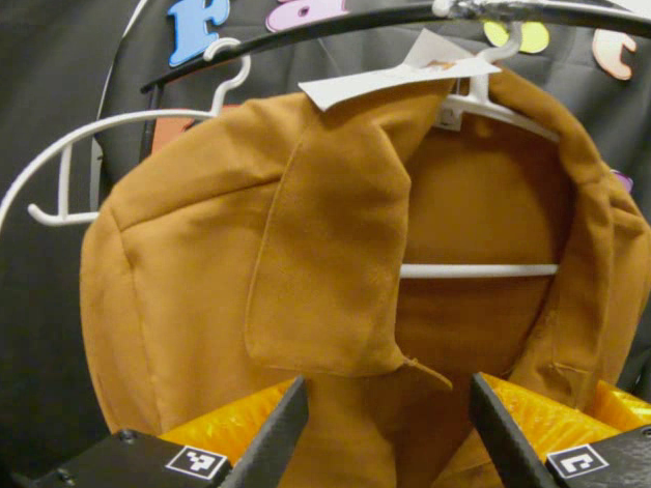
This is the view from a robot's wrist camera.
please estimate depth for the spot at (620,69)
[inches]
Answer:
18
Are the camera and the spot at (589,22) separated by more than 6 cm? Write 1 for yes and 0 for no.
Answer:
1
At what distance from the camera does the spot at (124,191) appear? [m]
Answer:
0.13
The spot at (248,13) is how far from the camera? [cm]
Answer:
60
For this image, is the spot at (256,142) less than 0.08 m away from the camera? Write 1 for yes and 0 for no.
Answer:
0
